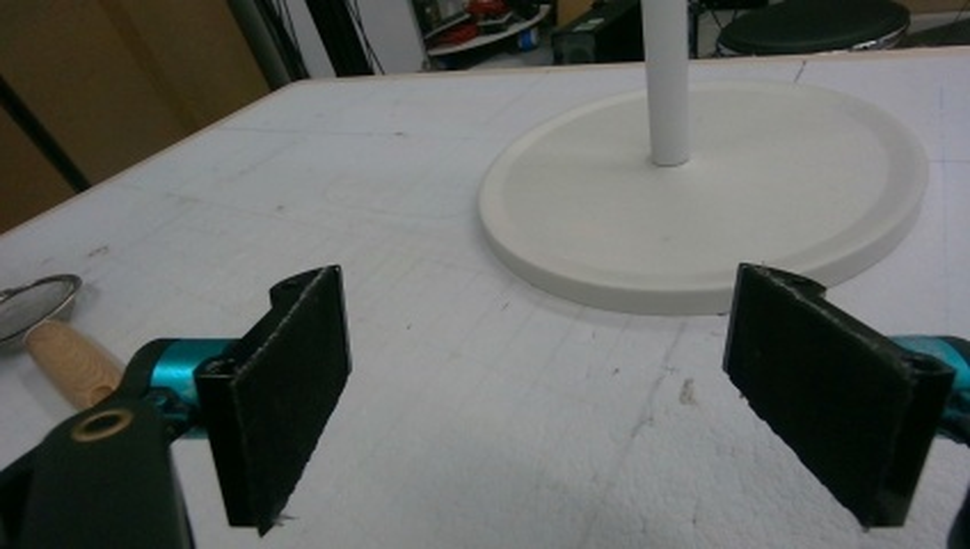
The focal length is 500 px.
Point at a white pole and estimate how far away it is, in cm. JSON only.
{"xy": [662, 58], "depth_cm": 22.6}
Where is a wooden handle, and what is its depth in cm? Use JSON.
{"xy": [83, 371], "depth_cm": 23.3}
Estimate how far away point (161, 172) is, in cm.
51.5
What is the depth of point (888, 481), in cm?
6.5
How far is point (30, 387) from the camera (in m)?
0.27
